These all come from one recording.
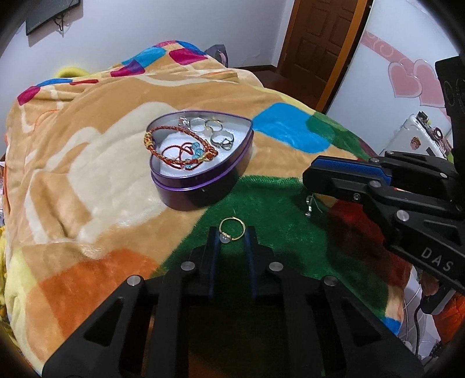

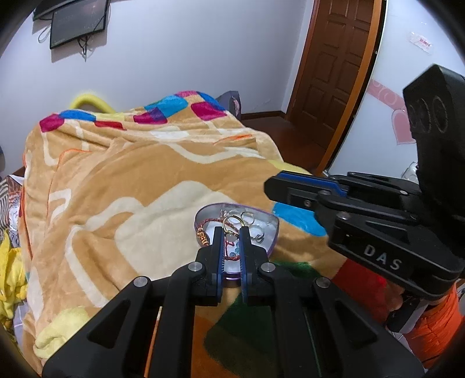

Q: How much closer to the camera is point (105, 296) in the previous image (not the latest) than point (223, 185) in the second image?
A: 20.9 centimeters
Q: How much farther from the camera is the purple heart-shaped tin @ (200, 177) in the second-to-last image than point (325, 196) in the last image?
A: 2.0 centimeters
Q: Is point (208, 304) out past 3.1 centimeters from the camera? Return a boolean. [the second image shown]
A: True
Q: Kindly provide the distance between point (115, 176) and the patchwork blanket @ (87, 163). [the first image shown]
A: 5.1 centimeters
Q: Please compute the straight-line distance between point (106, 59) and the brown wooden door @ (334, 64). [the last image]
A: 193.5 centimeters
